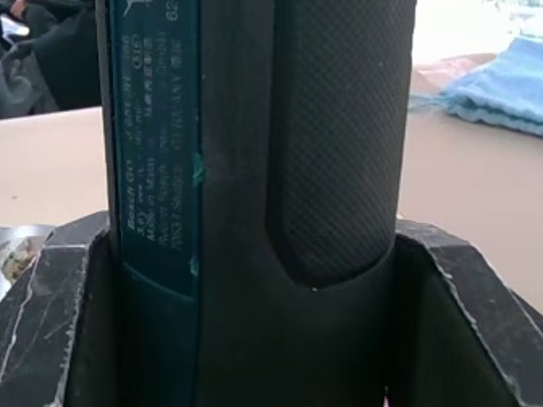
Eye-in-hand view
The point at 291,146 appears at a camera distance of 6 centimeters.
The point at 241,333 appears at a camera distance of 7 centimeters.
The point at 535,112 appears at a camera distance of 60 centimeters.
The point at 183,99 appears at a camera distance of 6 centimeters.
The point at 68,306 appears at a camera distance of 7 centimeters.
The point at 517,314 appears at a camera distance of 7 centimeters.
